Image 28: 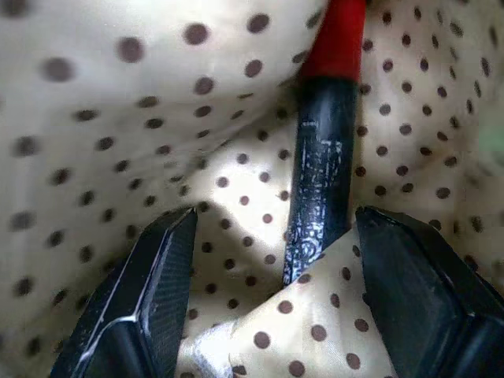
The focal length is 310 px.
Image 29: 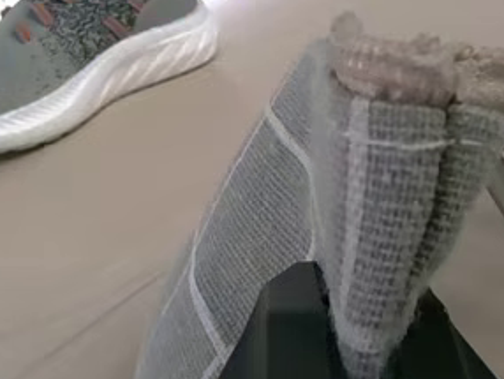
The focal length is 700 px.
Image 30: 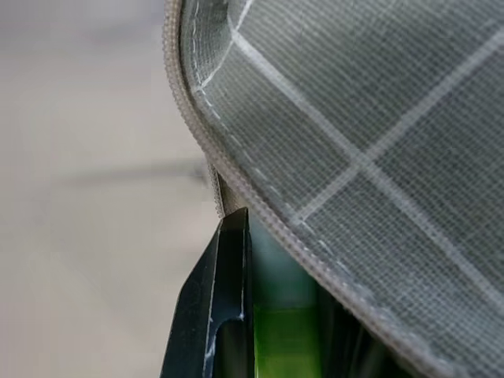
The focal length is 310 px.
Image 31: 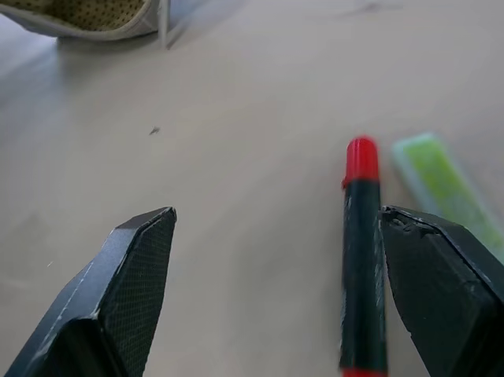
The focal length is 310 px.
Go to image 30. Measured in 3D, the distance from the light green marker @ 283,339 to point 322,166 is 4 cm.
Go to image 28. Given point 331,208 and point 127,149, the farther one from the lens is point 331,208.
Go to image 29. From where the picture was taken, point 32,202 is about 36 cm away.
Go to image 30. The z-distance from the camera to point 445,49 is 6 cm.
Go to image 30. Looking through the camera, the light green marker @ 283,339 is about 8 cm away.
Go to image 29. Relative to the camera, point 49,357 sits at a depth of 25 cm.
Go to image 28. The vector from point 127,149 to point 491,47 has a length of 10 cm.
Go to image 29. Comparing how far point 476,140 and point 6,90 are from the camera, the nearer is point 476,140.
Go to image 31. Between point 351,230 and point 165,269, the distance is 9 cm.
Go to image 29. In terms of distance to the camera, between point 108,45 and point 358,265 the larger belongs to point 108,45.
